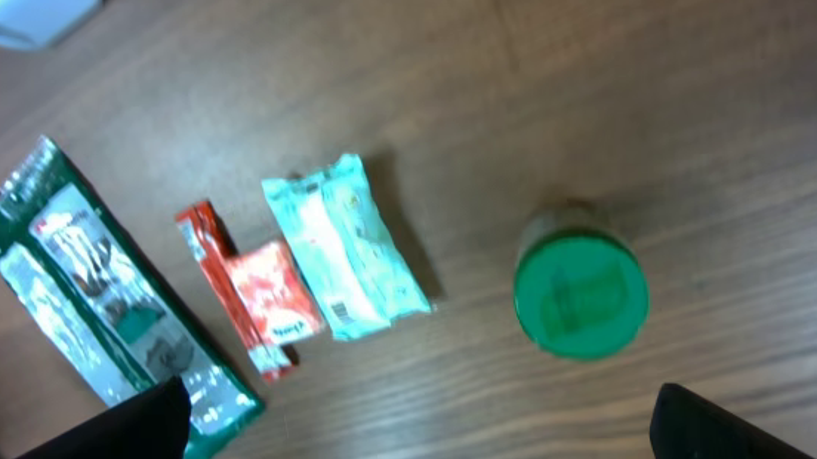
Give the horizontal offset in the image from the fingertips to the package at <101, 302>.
274 mm left
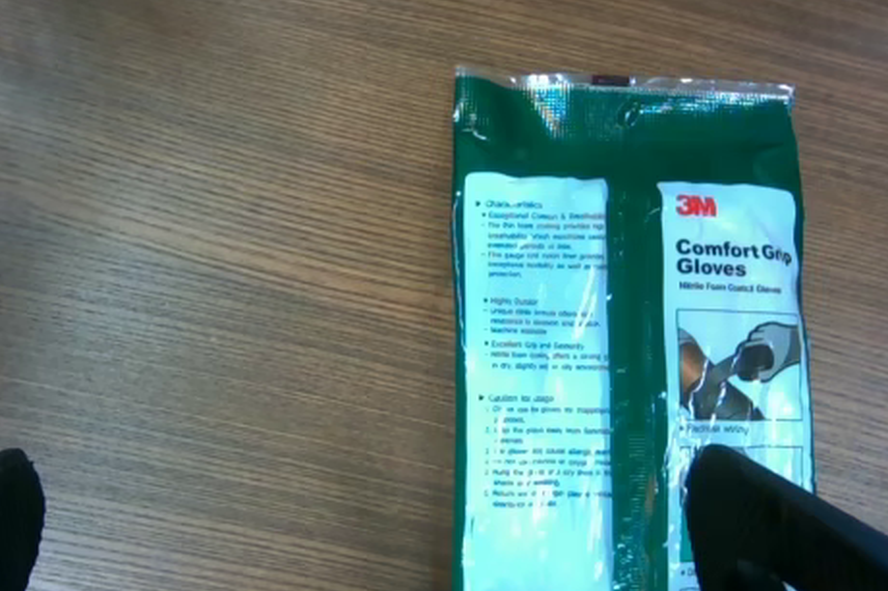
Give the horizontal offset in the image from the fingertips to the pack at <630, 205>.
98 mm right
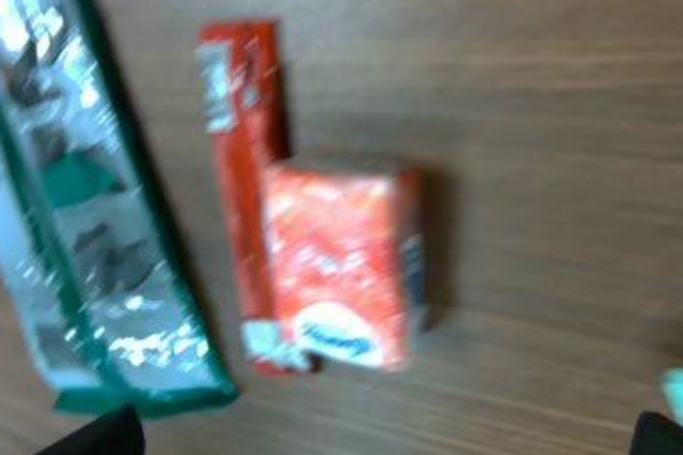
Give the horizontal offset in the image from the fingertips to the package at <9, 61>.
171 mm left
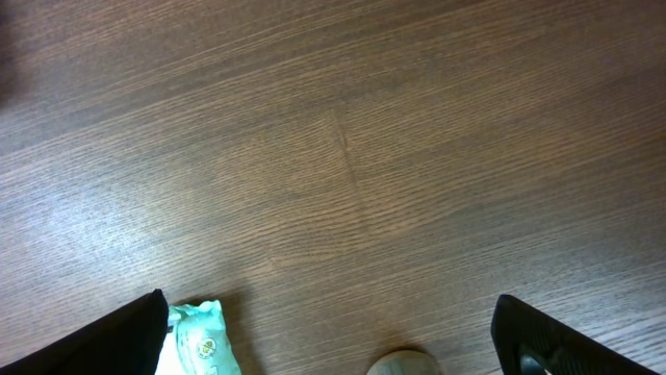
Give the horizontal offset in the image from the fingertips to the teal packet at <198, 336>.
85 mm left
